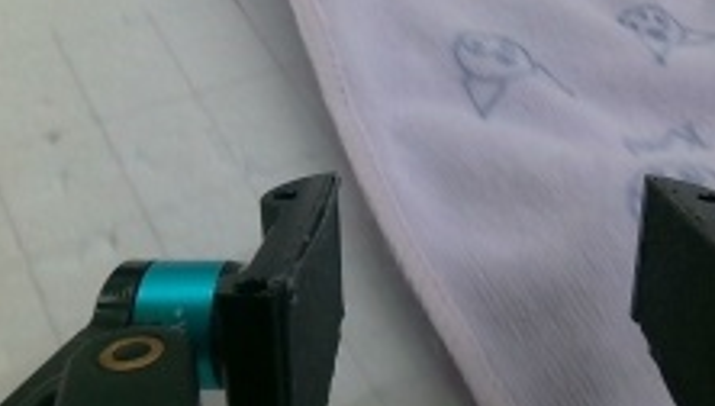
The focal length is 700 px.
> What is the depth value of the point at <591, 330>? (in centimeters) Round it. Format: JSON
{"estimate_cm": 11}
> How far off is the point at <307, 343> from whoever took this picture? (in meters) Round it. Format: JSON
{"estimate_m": 0.08}
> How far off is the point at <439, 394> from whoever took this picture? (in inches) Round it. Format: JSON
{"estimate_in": 4}
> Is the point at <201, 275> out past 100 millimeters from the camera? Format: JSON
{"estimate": false}
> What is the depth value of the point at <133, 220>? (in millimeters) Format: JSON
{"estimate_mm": 128}
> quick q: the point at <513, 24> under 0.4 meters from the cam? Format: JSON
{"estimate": true}
